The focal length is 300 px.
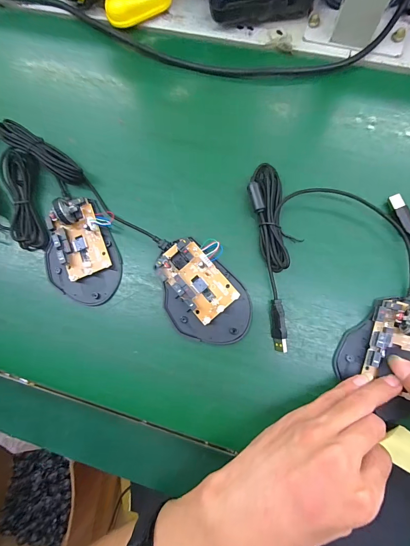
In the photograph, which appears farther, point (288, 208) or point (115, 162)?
point (115, 162)

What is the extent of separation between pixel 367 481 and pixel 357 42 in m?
0.382

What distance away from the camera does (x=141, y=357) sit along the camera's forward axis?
28.7 cm

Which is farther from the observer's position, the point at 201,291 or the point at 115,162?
the point at 115,162

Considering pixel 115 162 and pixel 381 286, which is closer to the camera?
pixel 381 286

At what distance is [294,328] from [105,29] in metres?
0.384

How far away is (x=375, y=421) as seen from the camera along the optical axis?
21.1 centimetres

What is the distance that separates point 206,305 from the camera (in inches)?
10.96

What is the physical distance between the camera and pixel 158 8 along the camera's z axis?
340mm

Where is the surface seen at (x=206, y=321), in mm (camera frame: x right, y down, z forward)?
(2, 47, 275)

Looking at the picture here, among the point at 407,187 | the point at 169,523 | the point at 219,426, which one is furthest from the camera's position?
the point at 407,187

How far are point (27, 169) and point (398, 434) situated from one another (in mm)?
432

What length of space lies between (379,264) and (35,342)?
1.137ft

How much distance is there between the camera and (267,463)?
20.2 cm

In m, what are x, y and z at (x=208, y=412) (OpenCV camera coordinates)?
(0.003, 0.130, 0.267)

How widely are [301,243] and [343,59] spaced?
0.660 feet

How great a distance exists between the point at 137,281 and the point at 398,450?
11.02 inches

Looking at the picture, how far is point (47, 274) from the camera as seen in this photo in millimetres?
299

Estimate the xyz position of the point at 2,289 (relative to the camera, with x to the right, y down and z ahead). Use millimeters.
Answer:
(-210, 18, 304)

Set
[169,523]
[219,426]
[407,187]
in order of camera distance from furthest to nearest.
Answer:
[407,187], [219,426], [169,523]

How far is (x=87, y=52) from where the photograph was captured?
34.1cm

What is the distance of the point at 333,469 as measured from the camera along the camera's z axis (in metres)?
0.180

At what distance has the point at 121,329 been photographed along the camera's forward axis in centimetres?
29.1
